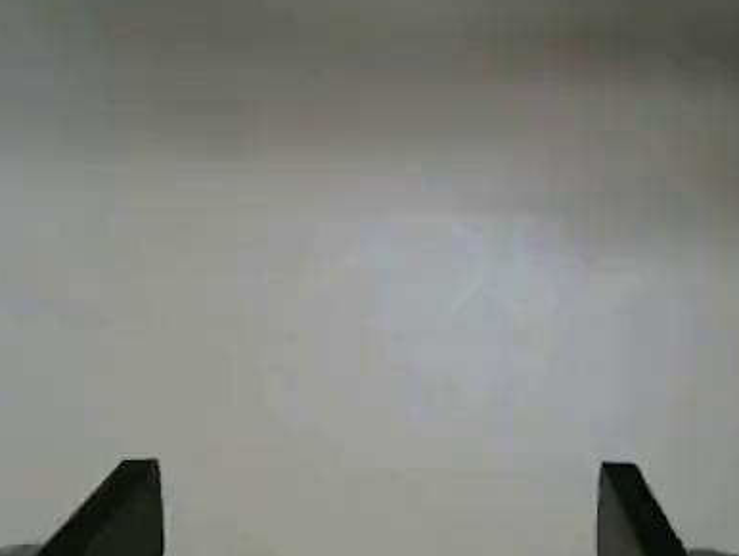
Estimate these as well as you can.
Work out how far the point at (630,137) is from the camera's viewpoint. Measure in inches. Estimated at 20.2 in.
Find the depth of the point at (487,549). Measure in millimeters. About 565 mm from the camera.
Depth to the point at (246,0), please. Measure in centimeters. Its depth is about 47.6 cm.
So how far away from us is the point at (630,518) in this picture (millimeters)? Around 116 mm.
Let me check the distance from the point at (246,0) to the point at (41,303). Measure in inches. Looks like 9.4 in.
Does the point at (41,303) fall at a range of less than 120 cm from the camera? yes
